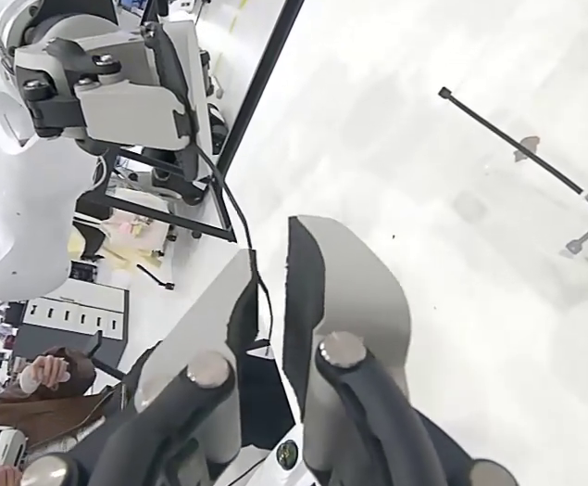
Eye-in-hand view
Query: is the camera less than 96 cm away from the spot at pixel (281, 253)
Result: yes
Query: is the camera less than 44 cm away from the strap located at (548, 165)
Result: yes
Query: is the camera less than 9 cm away from the spot at pixel (94, 15)
Result: no
Query: is the camera less than 21 cm away from the spot at pixel (321, 305)
Result: yes
Query: is the camera less than 8 cm away from the spot at pixel (369, 285)
Result: no
Query: is the camera less than 20 cm away from the spot at pixel (208, 403)
Result: yes
Query: Find the depth of the spot at pixel (131, 436). Report lengths in centimeters. Round it. Number only.
Result: 7
